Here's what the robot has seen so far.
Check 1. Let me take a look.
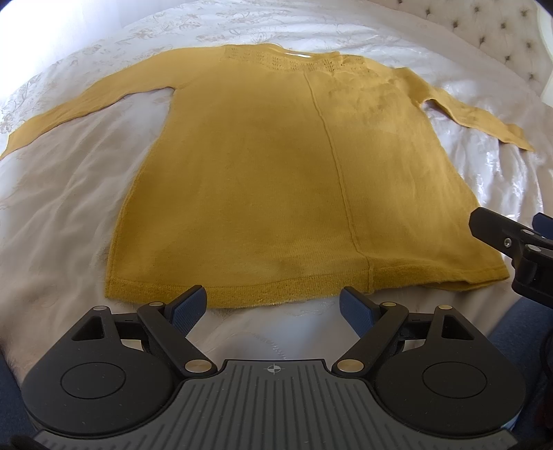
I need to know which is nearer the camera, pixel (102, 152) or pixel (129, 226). Pixel (129, 226)
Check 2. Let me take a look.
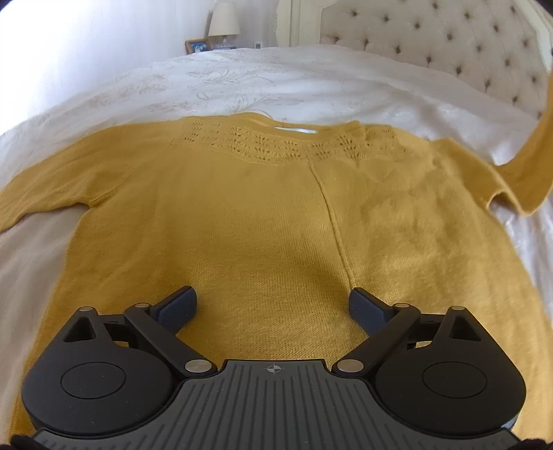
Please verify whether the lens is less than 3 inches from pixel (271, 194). No
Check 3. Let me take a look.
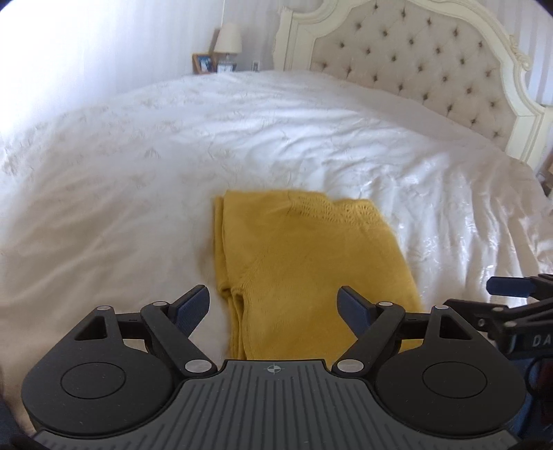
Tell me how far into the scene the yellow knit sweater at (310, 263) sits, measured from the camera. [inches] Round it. 10 inches
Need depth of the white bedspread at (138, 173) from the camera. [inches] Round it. 14 inches
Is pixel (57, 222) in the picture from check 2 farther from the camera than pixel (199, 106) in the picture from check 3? No
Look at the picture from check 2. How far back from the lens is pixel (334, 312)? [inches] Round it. 5 inches
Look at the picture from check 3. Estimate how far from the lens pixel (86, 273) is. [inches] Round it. 8 inches
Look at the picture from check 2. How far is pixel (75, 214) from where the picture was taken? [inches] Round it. 7 inches
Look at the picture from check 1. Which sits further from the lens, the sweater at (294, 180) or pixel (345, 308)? The sweater at (294, 180)
